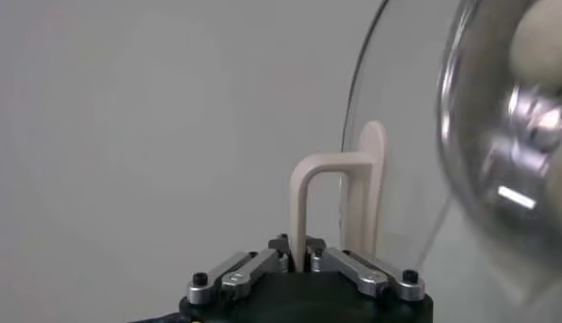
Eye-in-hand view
Compute the depth of the surface at x=266, y=29 in camera coordinates.
roughly 50.5 centimetres
Along the viewing direction, how far away is the surface at x=47, y=285?
roughly 66.9 centimetres
What is the depth value of the surface at x=123, y=86?
roughly 53.9 centimetres
Please estimate how far the surface at x=90, y=200 lies from the surface at x=123, y=86.
roughly 24.1 centimetres
Give the depth of the surface at x=90, y=200 relative to the camera.
roughly 61.2 centimetres
